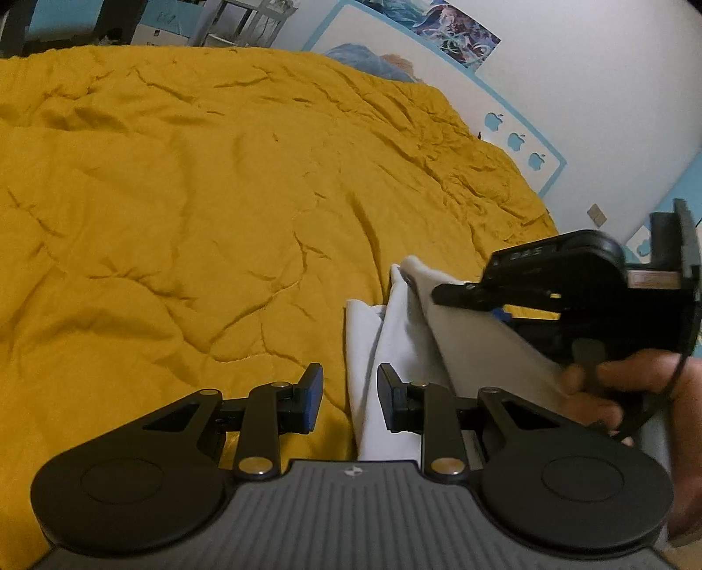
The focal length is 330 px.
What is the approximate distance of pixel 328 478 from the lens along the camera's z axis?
0.06 metres

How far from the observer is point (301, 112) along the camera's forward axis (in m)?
0.61

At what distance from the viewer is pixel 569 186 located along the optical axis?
1594 millimetres

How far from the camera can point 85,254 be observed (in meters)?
0.15

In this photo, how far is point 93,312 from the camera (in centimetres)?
13.6

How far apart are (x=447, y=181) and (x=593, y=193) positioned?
4.542 ft

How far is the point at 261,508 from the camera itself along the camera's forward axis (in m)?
0.05

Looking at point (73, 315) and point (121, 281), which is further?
point (121, 281)

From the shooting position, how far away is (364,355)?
23.7cm

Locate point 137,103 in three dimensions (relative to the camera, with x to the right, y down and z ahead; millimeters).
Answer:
(-261, -231, 286)

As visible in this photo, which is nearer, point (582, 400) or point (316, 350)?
point (582, 400)

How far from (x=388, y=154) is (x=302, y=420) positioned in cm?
76.6

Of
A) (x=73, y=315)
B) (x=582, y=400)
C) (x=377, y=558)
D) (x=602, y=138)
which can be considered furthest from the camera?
(x=602, y=138)

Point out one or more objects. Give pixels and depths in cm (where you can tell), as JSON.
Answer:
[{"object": "shirt", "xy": [395, 333]}, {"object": "wrinkled yellow cover", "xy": [198, 197], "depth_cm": 25.2}, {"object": "blue pillow", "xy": [364, 62], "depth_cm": 108.7}]

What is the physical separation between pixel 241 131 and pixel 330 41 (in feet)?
4.91

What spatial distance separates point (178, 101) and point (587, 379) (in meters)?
0.52

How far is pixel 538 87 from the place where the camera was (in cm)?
132.3

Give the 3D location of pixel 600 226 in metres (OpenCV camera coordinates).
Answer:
(1.648, -0.436, 1.666)
